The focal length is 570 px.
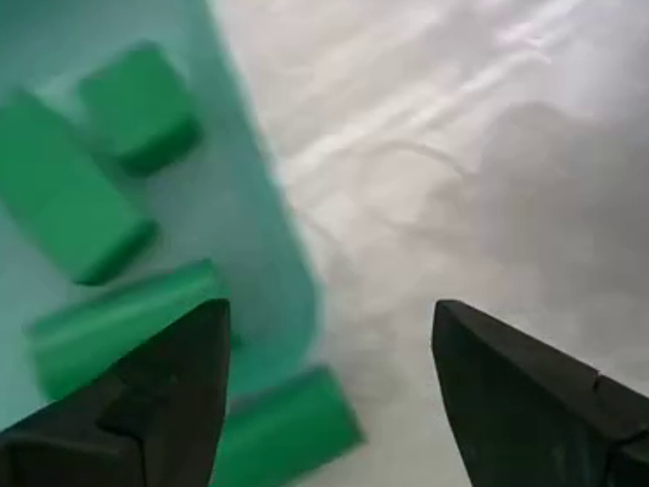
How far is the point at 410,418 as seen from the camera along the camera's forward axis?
0.679 ft

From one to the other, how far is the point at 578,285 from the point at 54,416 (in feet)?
0.658

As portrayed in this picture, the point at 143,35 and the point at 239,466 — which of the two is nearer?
the point at 239,466

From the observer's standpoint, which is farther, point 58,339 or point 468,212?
point 468,212

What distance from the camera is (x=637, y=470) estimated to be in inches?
2.25

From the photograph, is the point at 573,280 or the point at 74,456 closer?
the point at 74,456

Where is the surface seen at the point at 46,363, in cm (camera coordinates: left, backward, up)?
(8.6, -16.6, -3.7)

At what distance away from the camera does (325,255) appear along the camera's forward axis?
20.8 cm

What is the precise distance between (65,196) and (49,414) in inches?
4.66

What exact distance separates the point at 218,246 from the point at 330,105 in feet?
0.221

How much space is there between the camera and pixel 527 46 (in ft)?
0.736

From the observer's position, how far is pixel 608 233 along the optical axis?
0.222 meters

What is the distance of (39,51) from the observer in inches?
7.32

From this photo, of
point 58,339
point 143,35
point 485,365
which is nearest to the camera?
point 485,365

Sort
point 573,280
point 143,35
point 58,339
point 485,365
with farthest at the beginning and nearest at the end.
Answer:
point 573,280 > point 143,35 > point 58,339 > point 485,365

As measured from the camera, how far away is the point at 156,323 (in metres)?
0.170

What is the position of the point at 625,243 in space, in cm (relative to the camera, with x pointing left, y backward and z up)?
(-11.1, -22.3, 0.0)

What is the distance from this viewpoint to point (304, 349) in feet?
0.649

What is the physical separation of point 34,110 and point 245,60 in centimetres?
8.0

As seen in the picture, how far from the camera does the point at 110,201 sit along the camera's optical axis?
0.544 feet

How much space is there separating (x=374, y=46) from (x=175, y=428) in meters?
0.180

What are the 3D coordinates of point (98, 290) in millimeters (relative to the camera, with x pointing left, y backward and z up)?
(80, -193, -17)

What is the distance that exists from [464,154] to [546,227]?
41mm
